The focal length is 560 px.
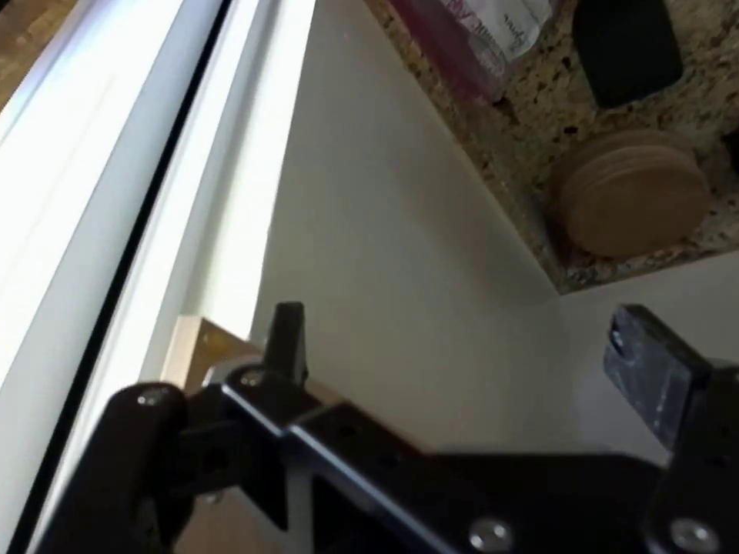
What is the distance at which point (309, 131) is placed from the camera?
0.366m

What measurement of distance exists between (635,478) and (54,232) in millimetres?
372

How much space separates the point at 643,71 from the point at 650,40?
0.036 meters

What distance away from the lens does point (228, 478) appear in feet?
0.382

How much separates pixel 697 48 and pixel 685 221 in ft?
0.742

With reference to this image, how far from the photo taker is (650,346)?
0.141m

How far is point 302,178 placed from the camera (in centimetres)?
34.3

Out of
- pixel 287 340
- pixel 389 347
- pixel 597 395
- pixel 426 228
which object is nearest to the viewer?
pixel 287 340

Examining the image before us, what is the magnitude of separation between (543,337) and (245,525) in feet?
1.961

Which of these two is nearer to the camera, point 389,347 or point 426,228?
point 389,347

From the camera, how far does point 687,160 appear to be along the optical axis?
2.329ft

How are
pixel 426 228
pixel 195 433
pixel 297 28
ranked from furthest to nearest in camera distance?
pixel 426 228 → pixel 297 28 → pixel 195 433

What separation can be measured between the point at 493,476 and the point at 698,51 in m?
0.724

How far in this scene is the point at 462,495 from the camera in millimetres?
76

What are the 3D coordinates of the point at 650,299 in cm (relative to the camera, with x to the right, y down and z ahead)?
(40.1, 3.3, 82.1)

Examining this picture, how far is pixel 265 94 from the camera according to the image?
1.281 ft

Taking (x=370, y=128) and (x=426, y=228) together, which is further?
(x=426, y=228)

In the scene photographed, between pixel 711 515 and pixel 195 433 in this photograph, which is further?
pixel 195 433

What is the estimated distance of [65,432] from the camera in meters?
0.301

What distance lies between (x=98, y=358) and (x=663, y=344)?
0.285m

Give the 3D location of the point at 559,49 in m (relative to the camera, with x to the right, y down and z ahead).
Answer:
(0.218, -0.262, 0.657)

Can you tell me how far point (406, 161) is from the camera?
49.9 cm

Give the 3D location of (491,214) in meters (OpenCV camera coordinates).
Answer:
(0.148, -0.076, 0.691)
